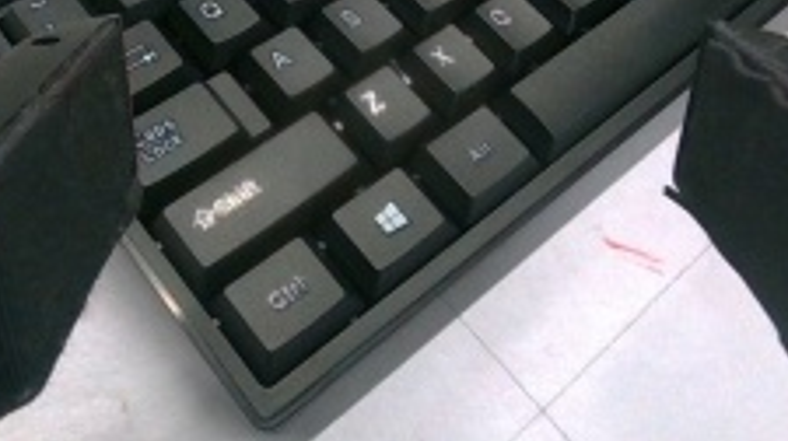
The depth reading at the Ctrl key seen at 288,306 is 131 mm.
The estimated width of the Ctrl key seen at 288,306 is 20 mm.
